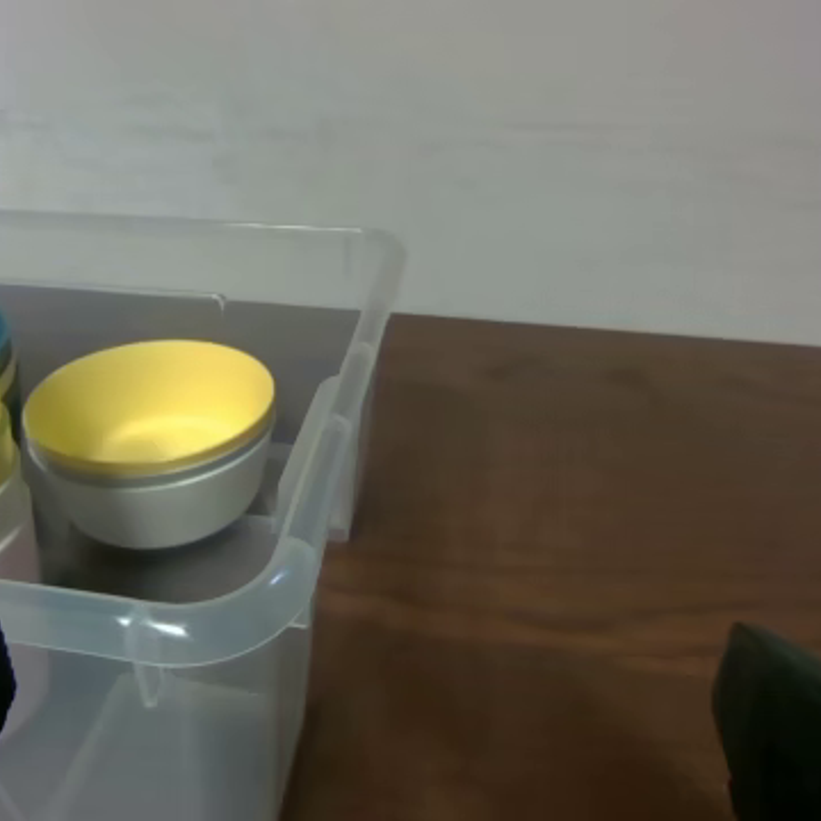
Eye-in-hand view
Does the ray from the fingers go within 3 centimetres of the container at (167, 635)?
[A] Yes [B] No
[B] No
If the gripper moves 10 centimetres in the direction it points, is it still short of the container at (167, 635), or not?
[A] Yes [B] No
[B] No
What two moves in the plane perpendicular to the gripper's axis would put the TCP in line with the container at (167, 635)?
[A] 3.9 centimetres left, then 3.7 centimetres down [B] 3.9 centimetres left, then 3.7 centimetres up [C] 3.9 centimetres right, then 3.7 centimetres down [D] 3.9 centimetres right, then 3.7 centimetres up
[A] 3.9 centimetres left, then 3.7 centimetres down
